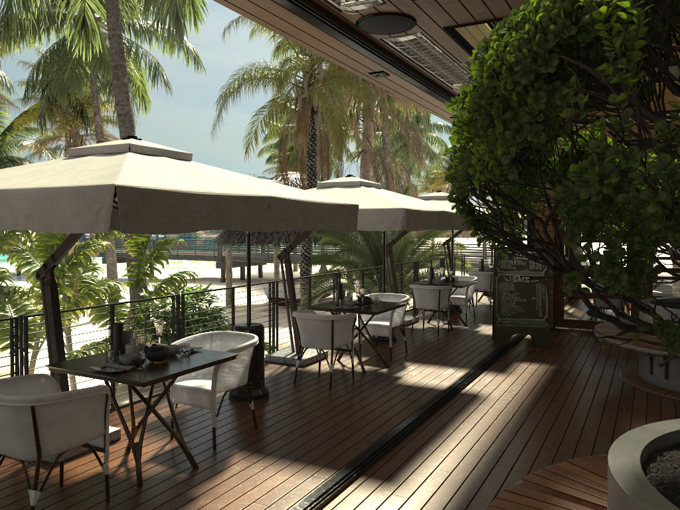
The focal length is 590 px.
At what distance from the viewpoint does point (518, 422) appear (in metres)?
5.10

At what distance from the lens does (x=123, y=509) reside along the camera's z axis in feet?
11.5

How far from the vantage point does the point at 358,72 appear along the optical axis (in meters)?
4.90

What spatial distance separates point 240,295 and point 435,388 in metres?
27.2

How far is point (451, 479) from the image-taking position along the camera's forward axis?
13.0 feet

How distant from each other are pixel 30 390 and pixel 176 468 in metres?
1.11

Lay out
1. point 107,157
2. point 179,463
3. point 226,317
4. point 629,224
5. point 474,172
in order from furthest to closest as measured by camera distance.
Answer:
1. point 226,317
2. point 179,463
3. point 107,157
4. point 474,172
5. point 629,224

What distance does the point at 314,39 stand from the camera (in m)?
4.04

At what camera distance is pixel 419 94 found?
5.70 m

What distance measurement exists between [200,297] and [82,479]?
9.97 m

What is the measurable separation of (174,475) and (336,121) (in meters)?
11.5

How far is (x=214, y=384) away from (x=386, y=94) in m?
17.5

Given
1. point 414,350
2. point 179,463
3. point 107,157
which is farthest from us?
point 414,350

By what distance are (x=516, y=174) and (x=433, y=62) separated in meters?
3.47

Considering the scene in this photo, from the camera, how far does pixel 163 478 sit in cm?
396

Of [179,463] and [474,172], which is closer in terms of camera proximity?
[474,172]

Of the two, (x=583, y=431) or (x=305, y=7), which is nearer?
(x=305, y=7)

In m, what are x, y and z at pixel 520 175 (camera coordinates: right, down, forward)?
(0.75, -0.28, 2.44)

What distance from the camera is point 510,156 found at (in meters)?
1.47

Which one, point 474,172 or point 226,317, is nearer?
point 474,172

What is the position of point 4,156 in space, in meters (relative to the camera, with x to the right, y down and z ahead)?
(-18.56, -4.83, 32.55)

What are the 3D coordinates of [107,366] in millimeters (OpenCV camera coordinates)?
(-1556, 819, 3937)

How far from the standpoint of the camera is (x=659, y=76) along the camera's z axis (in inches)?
57.8
